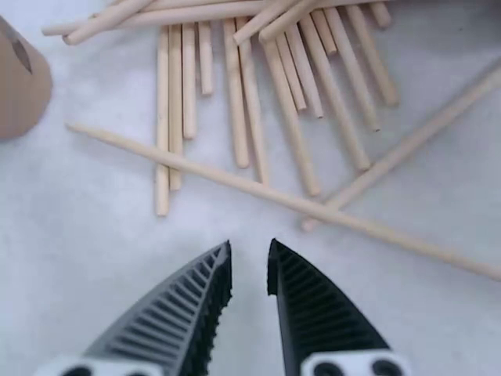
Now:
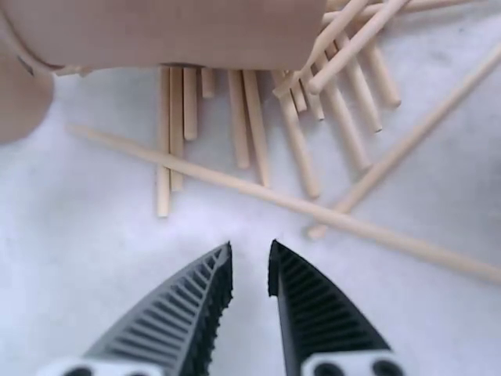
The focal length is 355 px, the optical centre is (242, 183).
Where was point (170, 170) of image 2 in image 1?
[169, 168]
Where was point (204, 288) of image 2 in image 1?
[204, 287]
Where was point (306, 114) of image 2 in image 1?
[305, 113]
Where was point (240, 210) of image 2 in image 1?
[240, 208]
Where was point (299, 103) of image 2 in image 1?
[298, 101]
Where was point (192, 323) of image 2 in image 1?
[191, 322]
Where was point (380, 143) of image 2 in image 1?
[379, 142]
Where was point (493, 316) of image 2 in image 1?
[491, 313]
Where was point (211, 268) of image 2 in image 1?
[211, 267]
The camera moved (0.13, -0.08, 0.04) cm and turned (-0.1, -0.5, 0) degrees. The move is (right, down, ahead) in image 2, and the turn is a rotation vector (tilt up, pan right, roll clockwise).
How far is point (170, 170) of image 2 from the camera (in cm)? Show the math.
In image 1: (169, 168)
Lens distortion: small
Corrected for the turn = (169, 168) rotated by (0.1, 0.5, 0) degrees = (172, 167)
Disparity in y = 167 - 170 = -3 px, too small to triangulate
Depth: about 17.8 cm
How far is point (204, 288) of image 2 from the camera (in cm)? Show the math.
In image 1: (204, 287)
Lens distortion: small
Corrected for the turn = (204, 287) rotated by (0.1, 0.5, 0) degrees = (207, 286)
Disparity in x = 207 - 204 = 3 px, too small to triangulate
Depth: about 11.3 cm
